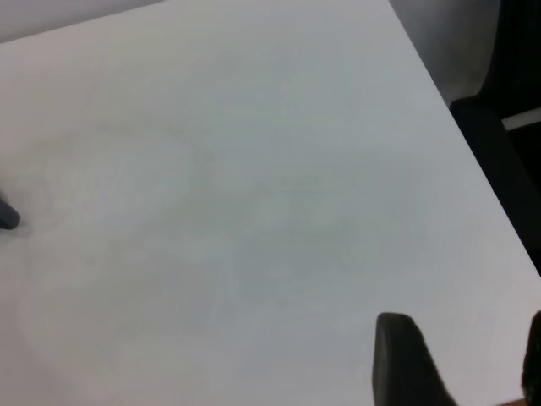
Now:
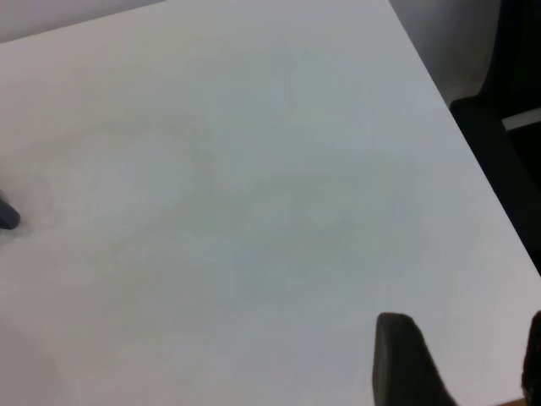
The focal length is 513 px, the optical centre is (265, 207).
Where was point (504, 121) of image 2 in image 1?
[504, 121]
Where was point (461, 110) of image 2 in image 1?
[461, 110]
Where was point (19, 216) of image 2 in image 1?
[18, 216]
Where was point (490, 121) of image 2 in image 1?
[490, 121]
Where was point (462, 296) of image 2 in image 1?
[462, 297]
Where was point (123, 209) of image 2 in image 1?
[123, 209]
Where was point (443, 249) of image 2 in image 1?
[443, 249]
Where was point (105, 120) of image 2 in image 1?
[104, 120]
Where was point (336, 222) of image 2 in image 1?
[336, 223]
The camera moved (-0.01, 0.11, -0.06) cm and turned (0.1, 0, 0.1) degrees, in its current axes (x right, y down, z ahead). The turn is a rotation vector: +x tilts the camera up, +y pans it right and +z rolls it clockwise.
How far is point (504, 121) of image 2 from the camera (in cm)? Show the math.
Match in image 1: (504, 121)
Lens distortion: small
With the camera's turn undone = (504, 121) rotated by (-0.1, 0, -0.1) degrees = (504, 122)
Disparity in y = 122 - 121 = 1 px, too small to triangulate
Depth ≈ 95.3 cm
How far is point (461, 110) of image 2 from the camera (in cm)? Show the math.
Match in image 1: (461, 110)
Lens distortion: small
With the camera's turn undone = (461, 110) rotated by (-0.1, 0, -0.1) degrees = (461, 111)
Disparity in y = 111 - 110 = 1 px, too small to triangulate
Depth ≈ 87.6 cm
